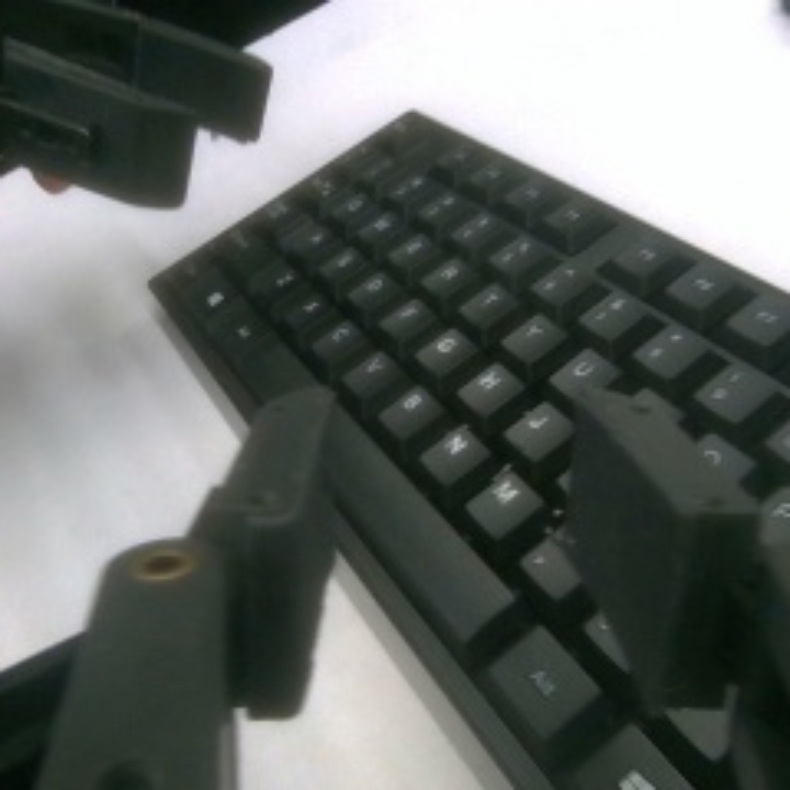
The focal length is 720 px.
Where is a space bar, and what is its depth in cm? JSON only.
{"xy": [462, 600], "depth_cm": 15.1}
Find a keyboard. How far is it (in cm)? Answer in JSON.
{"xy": [439, 288], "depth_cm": 21.3}
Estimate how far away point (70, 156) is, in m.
0.158
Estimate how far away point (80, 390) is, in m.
0.260
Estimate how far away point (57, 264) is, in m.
0.323
